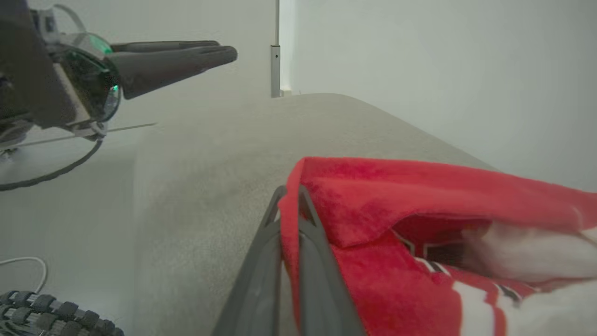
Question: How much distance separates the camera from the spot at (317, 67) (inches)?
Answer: approximately 36.5 inches

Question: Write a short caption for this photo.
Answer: A gripper holds up a piece of cloth near a grey surface, with another robot arm at the left.

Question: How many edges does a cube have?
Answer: Twelve edges

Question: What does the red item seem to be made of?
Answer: Soft fabric

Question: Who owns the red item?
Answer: The photo doesn't show who owns it, so I can't tell.

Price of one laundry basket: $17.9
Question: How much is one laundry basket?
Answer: One laundry basket costs $17.9.

